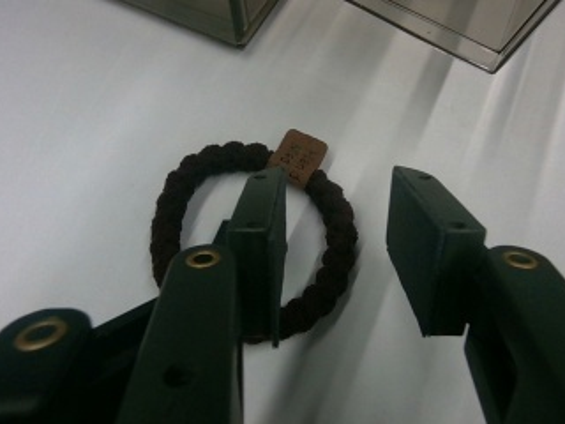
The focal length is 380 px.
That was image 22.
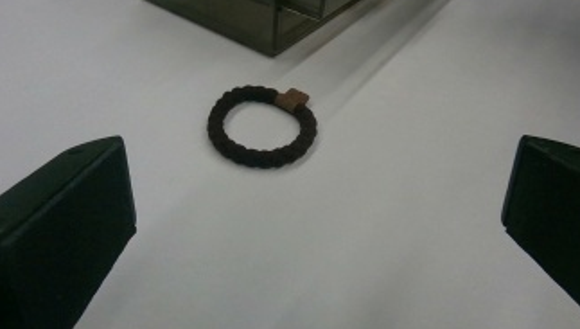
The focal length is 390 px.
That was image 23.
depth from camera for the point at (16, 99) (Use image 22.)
approx. 14 cm
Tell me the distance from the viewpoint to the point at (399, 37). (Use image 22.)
approx. 15 cm
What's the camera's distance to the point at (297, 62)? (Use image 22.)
approx. 14 cm
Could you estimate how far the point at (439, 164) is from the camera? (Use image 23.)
approx. 21 cm
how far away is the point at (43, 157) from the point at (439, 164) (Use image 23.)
approx. 20 cm
